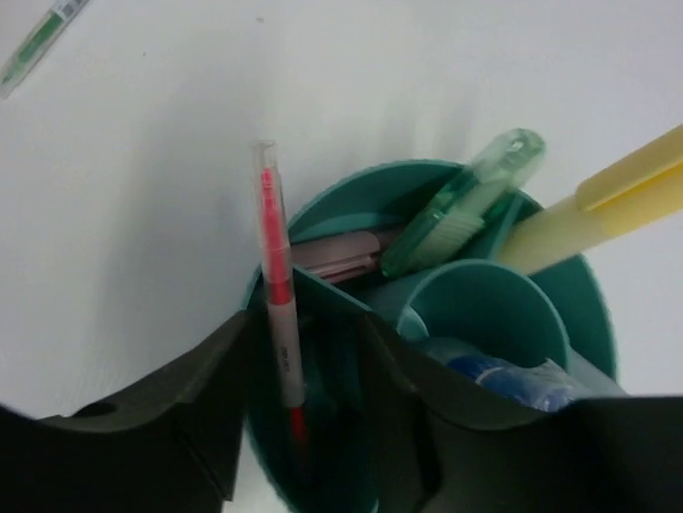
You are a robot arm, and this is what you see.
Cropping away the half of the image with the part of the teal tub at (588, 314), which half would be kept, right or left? left
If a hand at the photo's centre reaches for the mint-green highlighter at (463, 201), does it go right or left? right
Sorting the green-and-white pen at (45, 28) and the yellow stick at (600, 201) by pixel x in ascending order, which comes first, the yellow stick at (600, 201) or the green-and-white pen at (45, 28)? the green-and-white pen
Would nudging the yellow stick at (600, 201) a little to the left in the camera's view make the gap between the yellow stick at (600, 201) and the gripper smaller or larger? smaller
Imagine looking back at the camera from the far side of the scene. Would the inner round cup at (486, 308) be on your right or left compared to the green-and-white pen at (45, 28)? left
